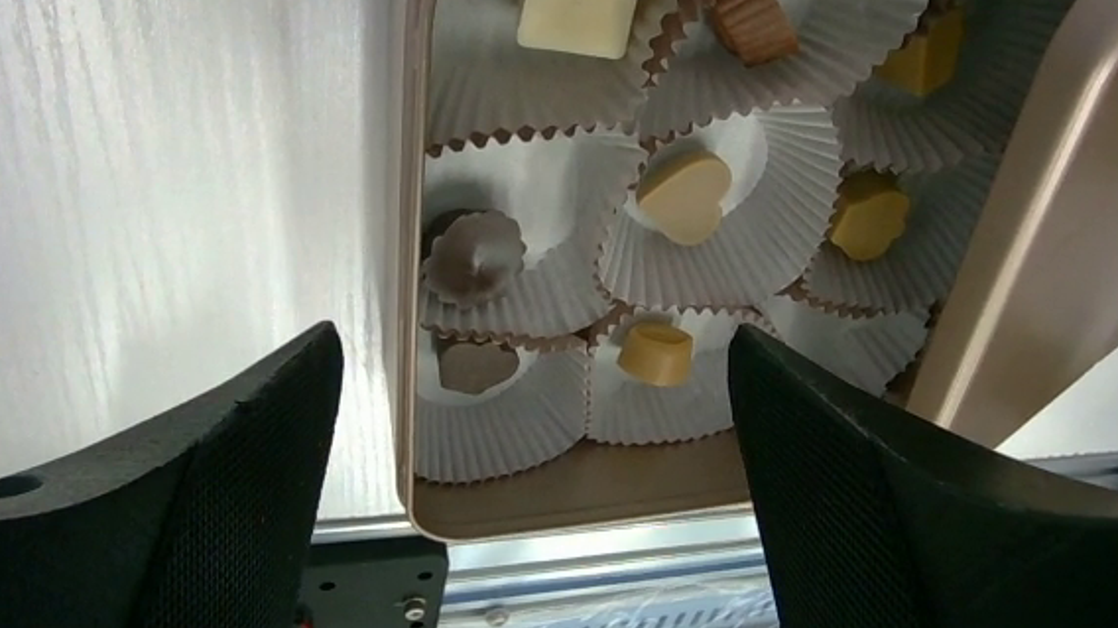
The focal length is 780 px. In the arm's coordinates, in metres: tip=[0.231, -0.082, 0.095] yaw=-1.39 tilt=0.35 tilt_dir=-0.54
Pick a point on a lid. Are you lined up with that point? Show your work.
Lid: at (1071, 260)
Where the gripper would land: (465, 143)
Error right in the picture: about 0.145 m
Error up in the picture: about -0.014 m
Picture right, in the arm's axes = (cos(yaw), sin(yaw)) = (cos(-1.39), sin(-1.39)) = (0.180, -0.984)
Picture up, in the arm's axes = (-sin(yaw), cos(yaw)) = (0.984, 0.180)
Move = error right * picture right + error up * picture up = 0.145 * (0.180, -0.984) + (-0.014) * (0.984, 0.180) = (0.012, -0.145) m
New position = tip + move = (0.231, -0.082) + (0.012, -0.145) = (0.243, -0.227) m
Length of the move = sqrt(0.012^2 + (-0.145)^2) = 0.145 m
Lined up (within 0.02 m)? 0.145 >= 0.02, so no
